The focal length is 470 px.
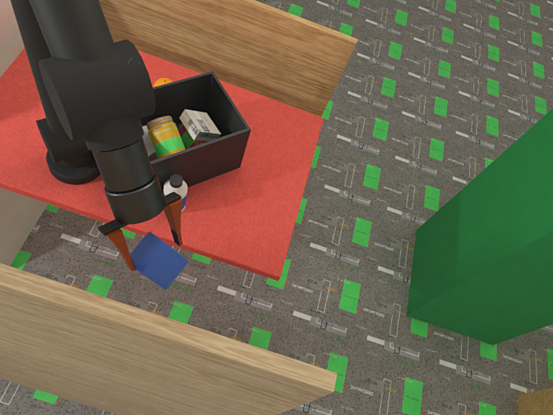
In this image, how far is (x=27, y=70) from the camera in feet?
4.188

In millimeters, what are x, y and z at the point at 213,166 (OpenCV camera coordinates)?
(-160, -105, 1194)

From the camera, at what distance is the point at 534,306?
1702mm

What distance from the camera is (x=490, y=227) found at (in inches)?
64.29

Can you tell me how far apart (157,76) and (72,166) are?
400mm

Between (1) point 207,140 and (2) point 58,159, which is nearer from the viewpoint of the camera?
(2) point 58,159

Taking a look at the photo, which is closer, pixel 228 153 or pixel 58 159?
pixel 58 159

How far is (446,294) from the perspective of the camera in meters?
1.803

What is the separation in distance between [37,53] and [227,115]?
49.7 cm

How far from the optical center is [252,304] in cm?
194.0

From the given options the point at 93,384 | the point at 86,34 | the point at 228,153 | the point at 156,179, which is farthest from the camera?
the point at 228,153

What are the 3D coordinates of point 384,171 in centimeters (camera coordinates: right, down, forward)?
(56.4, -18.9, 243.6)

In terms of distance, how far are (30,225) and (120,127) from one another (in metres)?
1.480

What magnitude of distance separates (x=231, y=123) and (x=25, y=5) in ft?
1.869

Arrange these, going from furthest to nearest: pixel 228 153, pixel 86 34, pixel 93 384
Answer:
pixel 228 153 → pixel 93 384 → pixel 86 34

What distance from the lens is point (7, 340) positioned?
0.787m

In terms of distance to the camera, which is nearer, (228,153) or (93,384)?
(93,384)

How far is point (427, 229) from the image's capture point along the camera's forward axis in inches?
85.26

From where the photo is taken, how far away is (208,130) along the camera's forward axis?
1172 mm

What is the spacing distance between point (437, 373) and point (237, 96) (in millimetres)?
1428

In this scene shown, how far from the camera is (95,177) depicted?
116.1cm

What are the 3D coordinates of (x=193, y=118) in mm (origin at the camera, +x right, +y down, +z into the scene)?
(-206, -222, 1167)

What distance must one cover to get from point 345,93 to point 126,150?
2.179m
